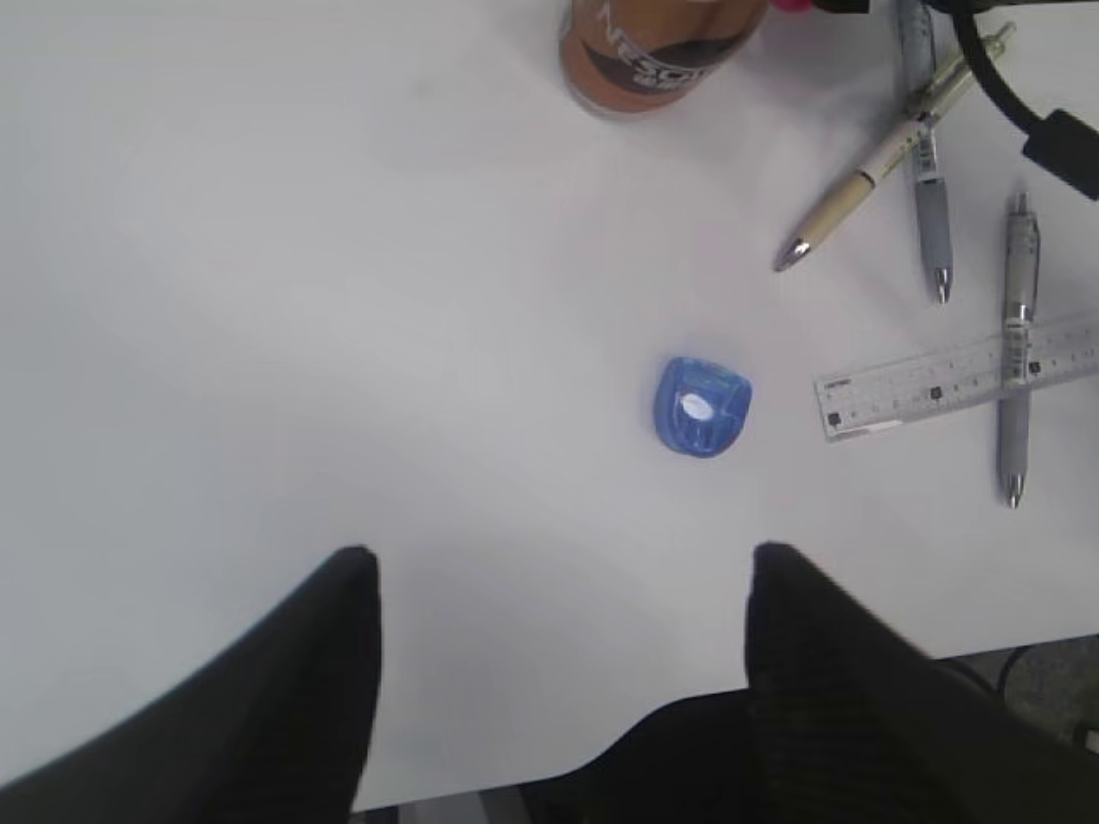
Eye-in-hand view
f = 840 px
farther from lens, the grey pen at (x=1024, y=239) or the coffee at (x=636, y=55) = grey pen
